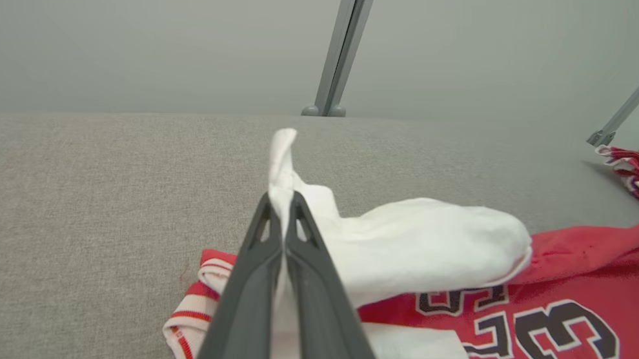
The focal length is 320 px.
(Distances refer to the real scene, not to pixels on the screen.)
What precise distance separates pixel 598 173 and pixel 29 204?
65.0 cm

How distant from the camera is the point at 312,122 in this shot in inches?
15.67

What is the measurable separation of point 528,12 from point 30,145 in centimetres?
91.2

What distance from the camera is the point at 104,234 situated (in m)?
0.205

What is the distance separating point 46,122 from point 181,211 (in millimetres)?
202

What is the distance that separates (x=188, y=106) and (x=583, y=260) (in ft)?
2.013

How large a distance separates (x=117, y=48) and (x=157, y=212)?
16.80 inches

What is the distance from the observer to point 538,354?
214 millimetres

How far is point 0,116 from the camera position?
0.288 meters

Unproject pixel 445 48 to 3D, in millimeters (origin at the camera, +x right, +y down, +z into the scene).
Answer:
(277, -292, 714)

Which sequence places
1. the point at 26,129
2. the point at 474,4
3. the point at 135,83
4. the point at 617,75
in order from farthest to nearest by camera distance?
the point at 617,75
the point at 474,4
the point at 135,83
the point at 26,129

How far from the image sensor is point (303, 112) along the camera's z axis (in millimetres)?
708

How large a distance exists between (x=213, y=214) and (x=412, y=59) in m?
0.626

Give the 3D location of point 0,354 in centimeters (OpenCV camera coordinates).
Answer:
(-15.7, 8.8, 14.3)

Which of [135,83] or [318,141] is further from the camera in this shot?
[135,83]

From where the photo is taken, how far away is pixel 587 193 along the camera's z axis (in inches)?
16.07

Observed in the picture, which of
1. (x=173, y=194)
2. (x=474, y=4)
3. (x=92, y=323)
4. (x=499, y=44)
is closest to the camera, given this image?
(x=92, y=323)

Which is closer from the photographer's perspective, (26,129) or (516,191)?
(26,129)

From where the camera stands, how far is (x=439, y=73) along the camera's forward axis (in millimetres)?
757

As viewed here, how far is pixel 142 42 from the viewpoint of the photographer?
1.649 ft

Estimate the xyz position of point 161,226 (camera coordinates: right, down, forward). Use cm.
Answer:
(-11.3, 3.4, 22.1)

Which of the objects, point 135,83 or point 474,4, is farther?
point 474,4

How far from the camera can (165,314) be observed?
0.177 m
